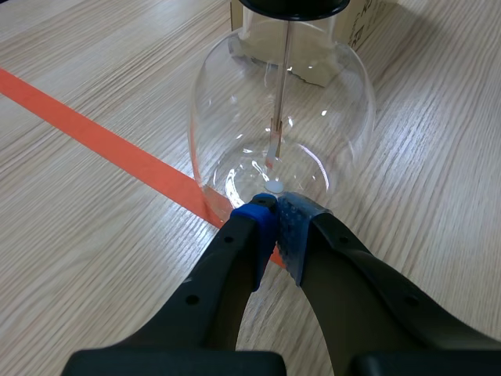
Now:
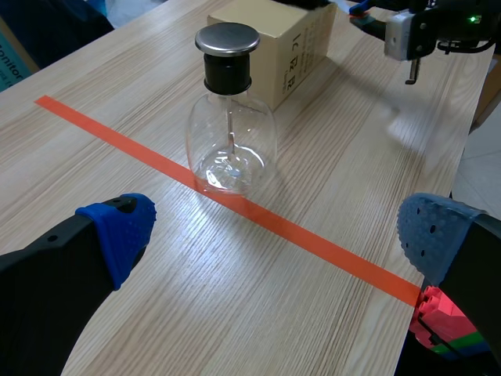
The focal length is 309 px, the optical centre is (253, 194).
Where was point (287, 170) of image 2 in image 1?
[365, 183]
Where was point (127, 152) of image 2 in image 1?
[91, 146]
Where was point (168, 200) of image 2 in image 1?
[157, 238]
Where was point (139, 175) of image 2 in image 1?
[108, 189]
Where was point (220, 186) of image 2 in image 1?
hidden
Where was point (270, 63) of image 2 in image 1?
out of view
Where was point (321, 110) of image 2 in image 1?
[405, 81]
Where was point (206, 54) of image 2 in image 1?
out of view
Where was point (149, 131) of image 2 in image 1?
[130, 111]
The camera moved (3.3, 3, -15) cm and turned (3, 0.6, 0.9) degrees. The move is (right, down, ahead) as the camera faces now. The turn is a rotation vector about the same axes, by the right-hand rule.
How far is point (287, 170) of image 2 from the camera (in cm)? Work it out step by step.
In image 1: (365, 183)
Lens distortion: small
Without the rotation = (365, 183) rotated by (-3, -0.6, -0.9) degrees = (361, 197)
Shift in x = 361 - 287 = 74 px
Pixels from centre = 361 - 253 = 108 px
Depth = (focal length * move right - pixels from centre * move ahead) / shift = (309 * 3.3 - 108 * (-15)) / 74 = (1019.7 - (-1620)) / 74 = 2639.7 / 74 = 35.7 cm
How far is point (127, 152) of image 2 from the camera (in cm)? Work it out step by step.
In image 1: (91, 146)
Lens distortion: small
Without the rotation = (91, 146) rotated by (-3, -0.6, -0.9) degrees = (87, 165)
Shift in x = 87 - 127 = -40 px
Pixels from centre = 87 - 253 = -166 px
Depth = (focal length * move right - pixels from centre * move ahead) / shift = (309 * 3.3 - (-166) * (-15)) / (-40) = (1019.7 - 2490) / (-40) = -1470.3 / (-40) = 36.8 cm
